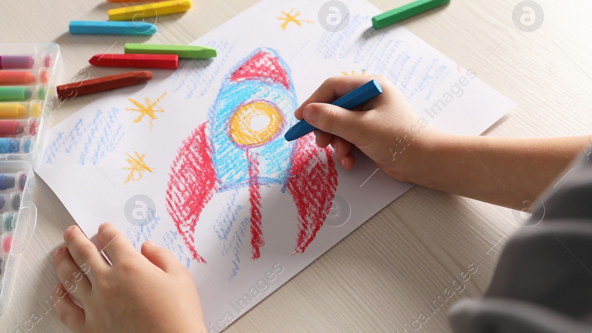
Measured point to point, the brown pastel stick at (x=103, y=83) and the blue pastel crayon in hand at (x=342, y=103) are 19.8 centimeters apart.
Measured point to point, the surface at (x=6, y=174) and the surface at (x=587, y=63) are 46.8 centimeters apart.
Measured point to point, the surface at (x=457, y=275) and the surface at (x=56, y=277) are 27.5 centimeters apart.
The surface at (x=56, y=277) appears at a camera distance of 44.8 centimeters.
